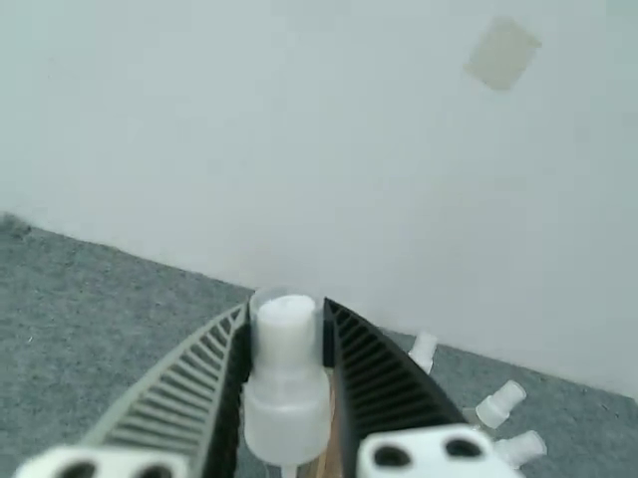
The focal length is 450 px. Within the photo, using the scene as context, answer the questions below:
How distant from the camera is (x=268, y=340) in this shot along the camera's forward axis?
0.118m

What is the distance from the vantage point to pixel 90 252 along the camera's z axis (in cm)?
51.5

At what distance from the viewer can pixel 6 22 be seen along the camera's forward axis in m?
0.412

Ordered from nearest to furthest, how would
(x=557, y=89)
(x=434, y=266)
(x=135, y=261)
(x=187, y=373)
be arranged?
(x=187, y=373) → (x=557, y=89) → (x=135, y=261) → (x=434, y=266)

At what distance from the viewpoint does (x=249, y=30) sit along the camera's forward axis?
0.427 meters

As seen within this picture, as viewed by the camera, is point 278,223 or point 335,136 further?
point 278,223

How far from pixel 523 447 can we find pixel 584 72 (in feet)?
1.229

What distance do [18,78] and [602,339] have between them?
0.817 m

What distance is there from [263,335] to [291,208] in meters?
0.416

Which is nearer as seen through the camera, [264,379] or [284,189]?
[264,379]

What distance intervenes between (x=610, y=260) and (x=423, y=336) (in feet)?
1.213

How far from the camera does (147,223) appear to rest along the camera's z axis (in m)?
0.527

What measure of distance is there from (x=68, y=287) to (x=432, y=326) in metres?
0.462

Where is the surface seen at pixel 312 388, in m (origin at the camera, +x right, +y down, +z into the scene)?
(-0.002, 0.042, 0.127)

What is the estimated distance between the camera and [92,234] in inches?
20.83

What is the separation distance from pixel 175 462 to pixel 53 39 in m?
0.472

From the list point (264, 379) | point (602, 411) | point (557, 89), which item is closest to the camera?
point (264, 379)

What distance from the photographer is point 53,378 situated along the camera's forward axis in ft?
1.231

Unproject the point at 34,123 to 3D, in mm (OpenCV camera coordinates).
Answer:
(-289, -119, 460)

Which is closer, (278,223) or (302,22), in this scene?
(302,22)

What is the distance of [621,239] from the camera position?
58.3cm

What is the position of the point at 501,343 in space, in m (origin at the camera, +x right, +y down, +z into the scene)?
(0.272, 0.152, 0.669)

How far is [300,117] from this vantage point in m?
0.472
